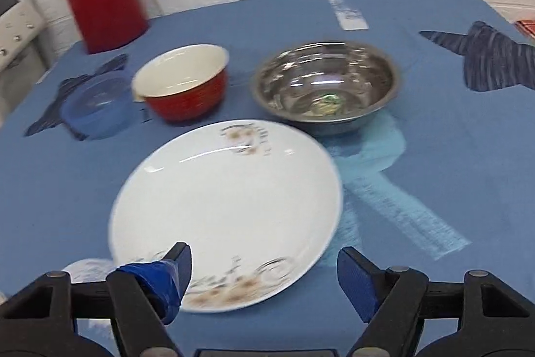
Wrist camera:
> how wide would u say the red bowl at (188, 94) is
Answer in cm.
Just about 10.2 cm.
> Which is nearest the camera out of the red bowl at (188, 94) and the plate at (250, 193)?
The plate, by the look of it.
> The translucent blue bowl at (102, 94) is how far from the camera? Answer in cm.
About 43.9 cm from the camera.
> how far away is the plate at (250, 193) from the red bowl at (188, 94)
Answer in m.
Just about 0.124 m.
